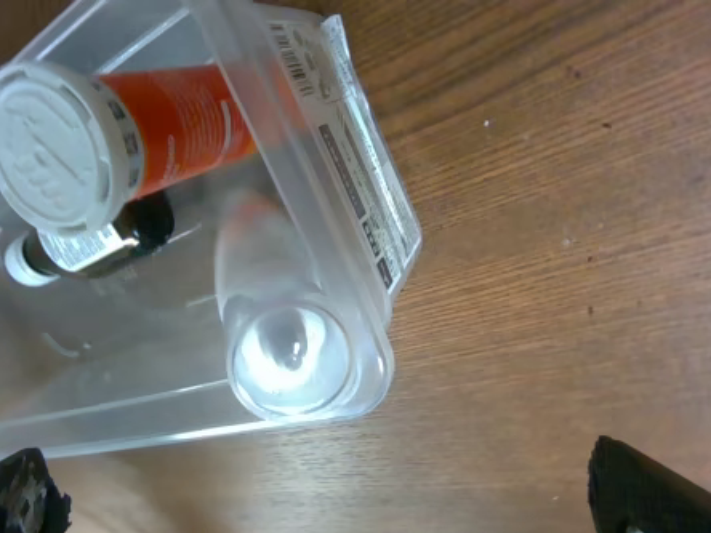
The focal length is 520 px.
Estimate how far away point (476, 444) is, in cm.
25.8
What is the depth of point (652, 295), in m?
0.195
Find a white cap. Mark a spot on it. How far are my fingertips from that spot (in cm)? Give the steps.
Where the fingertips would meet: pixel (298, 477), depth ≈ 9.5 cm
White cap: pixel (60, 138), depth ≈ 9.9 cm
Forward = object depth - fingertip depth = 9.9 - 9.5 = 0.4 cm
Right of the fingertips ≈ -4.6 cm
Down from the fingertips ≈ -6.3 cm
Straight-line distance = √(forward² + right² + down²) = √(0.4² + (-4.6)² + (-6.3)²) = 7.8 cm
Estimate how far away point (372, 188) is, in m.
0.179
